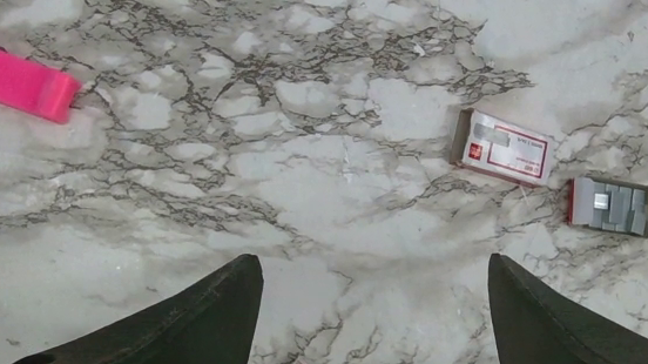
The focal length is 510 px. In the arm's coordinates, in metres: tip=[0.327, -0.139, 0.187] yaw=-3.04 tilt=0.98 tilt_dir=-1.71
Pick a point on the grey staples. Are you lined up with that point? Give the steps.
Grey staples: at (615, 208)
Going straight down, the gripper lands at: (288, 248)
Gap right in the picture ≈ 0.240 m
Gap up in the picture ≈ 0.028 m
Picture right, in the arm's axes = (cos(yaw), sin(yaw)) = (cos(-3.04), sin(-3.04)) = (-0.995, -0.101)
Picture up, in the arm's axes = (-sin(yaw), cos(yaw)) = (0.101, -0.995)
Move = gap right × picture right + gap up × picture up = 0.240 × (-0.995, -0.101) + 0.028 × (0.101, -0.995) = (-0.236, -0.052) m
Target = tip + move = (0.327, -0.139) + (-0.236, -0.052) = (0.091, -0.191) m
Length of the move = √((-0.236)² + (-0.052)²) = 0.242 m
Lined up (within 0.02 m)? 0.242 ≥ 0.02, so no
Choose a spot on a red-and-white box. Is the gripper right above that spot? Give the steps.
Red-and-white box: at (499, 148)
Going straight down, the gripper lands at: (288, 248)
Gap right in the picture ≈ 0.137 m
Gap up in the picture ≈ 0.066 m
Picture right, in the arm's axes = (cos(yaw), sin(yaw)) = (cos(-3.04), sin(-3.04)) = (-0.995, -0.101)
Picture up, in the arm's axes = (-sin(yaw), cos(yaw)) = (0.101, -0.995)
Move = gap right × picture right + gap up × picture up = 0.137 × (-0.995, -0.101) + 0.066 × (0.101, -0.995) = (-0.130, -0.080) m
Target = tip + move = (0.327, -0.139) + (-0.130, -0.080) = (0.197, -0.219) m
Length of the move = √((-0.130)² + (-0.080)²) = 0.153 m
Lined up (within 0.02 m)? 0.153 ≥ 0.02, so no
